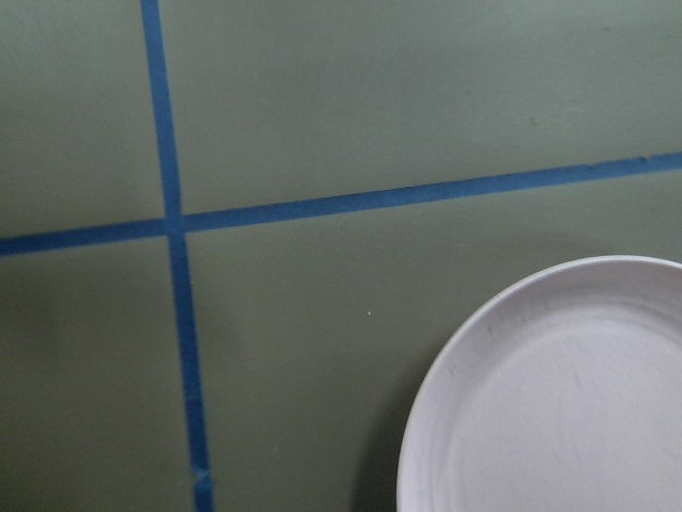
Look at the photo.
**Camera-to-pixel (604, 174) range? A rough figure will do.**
280 millimeters

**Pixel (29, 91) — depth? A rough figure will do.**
273 millimeters

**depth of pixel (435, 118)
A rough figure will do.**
279 millimeters

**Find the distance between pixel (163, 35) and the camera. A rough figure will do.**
277 millimeters

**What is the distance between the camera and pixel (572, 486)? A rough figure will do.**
265 millimeters

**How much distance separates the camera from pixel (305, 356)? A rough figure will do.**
269 millimeters

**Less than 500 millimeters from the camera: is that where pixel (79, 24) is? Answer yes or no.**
yes

